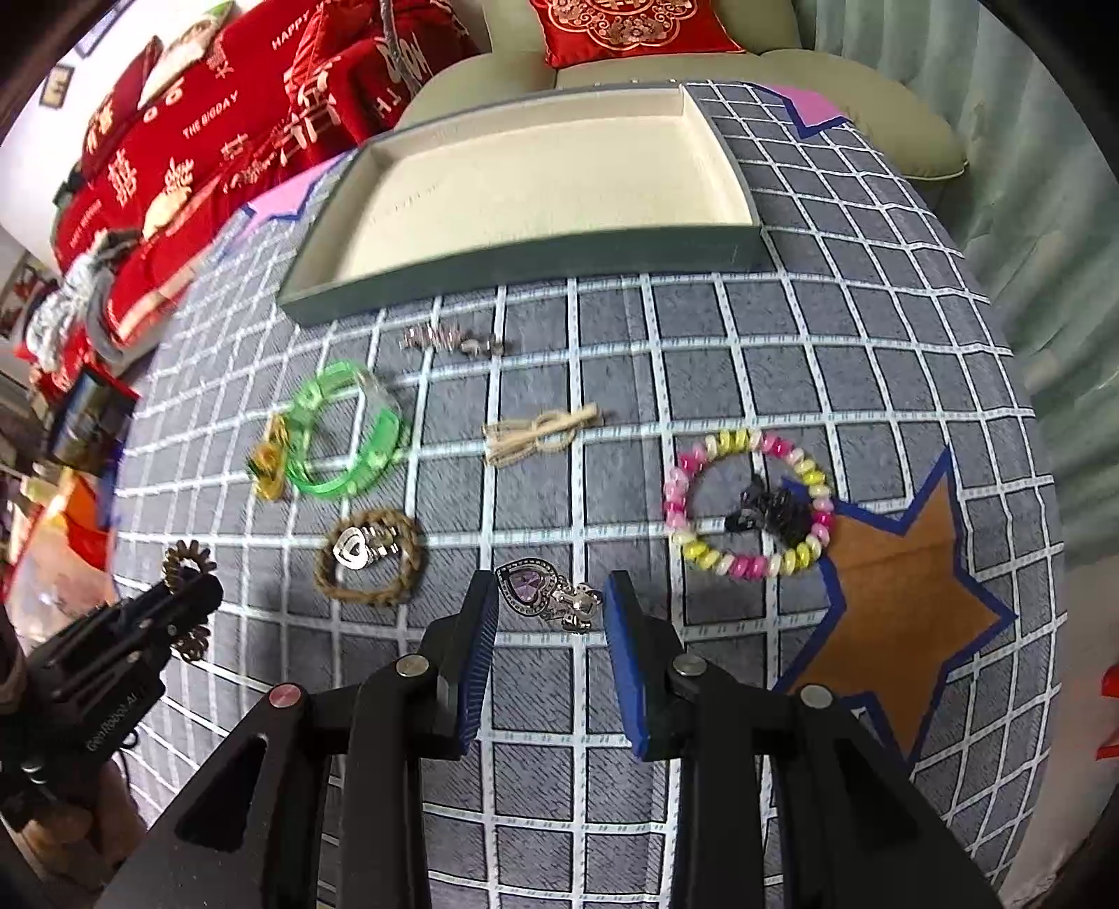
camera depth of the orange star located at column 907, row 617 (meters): 0.129
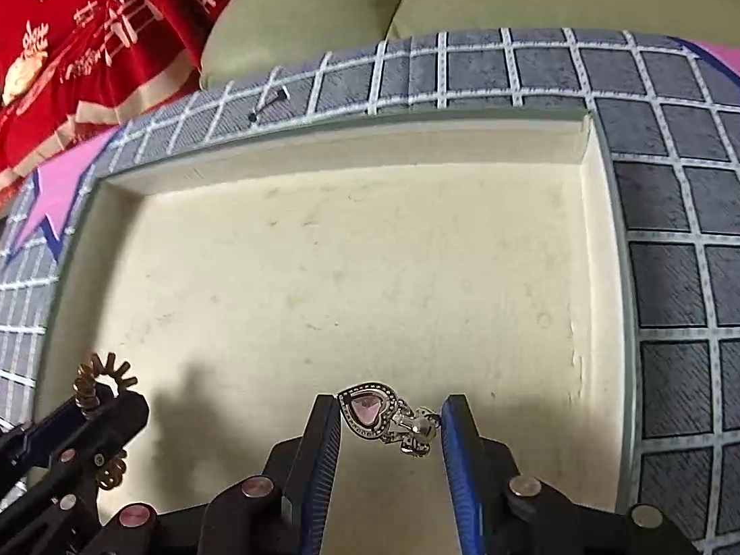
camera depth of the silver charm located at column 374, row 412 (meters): 0.124
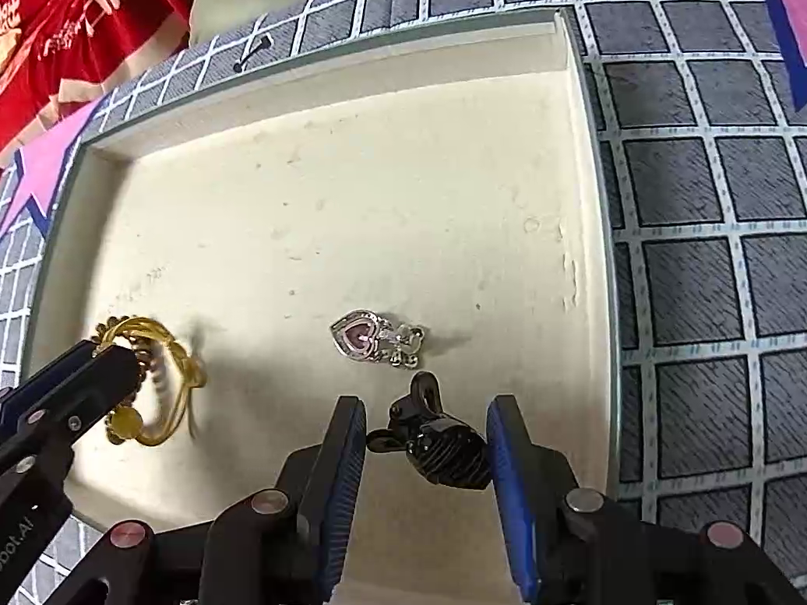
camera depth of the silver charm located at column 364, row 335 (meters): 0.163
